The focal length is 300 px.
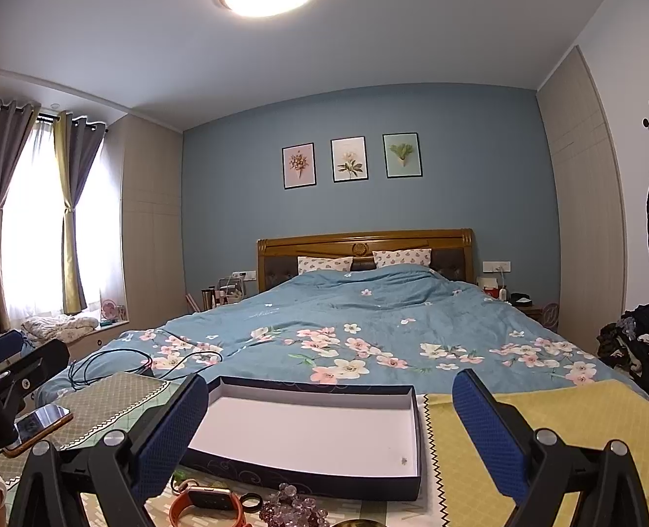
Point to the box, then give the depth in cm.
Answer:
(308, 430), 32.9 cm

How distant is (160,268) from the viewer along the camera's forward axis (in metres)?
2.62

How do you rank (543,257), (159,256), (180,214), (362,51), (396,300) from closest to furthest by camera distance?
(396,300) < (362,51) < (543,257) < (159,256) < (180,214)

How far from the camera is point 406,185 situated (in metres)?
2.37

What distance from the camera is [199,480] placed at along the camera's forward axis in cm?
22.5

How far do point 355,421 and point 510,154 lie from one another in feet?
8.62

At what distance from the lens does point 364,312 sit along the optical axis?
1.31 meters

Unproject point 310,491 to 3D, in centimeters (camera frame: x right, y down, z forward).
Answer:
(-1.4, 20.4, 21.3)

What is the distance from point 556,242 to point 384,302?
177.4 centimetres

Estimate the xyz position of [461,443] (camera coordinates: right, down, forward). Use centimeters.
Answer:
(15.4, 19.6, 26.6)

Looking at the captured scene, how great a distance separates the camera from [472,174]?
7.276 feet

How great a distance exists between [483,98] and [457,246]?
56.25 inches

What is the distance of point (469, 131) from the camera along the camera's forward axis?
7.226 ft

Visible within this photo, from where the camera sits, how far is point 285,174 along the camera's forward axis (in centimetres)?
263.3

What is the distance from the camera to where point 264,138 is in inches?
105.51

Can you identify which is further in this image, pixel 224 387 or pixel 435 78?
pixel 435 78

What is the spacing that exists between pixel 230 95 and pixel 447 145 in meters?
1.97

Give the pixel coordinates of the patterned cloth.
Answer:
[548, 422]

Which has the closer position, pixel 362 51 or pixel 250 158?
pixel 362 51
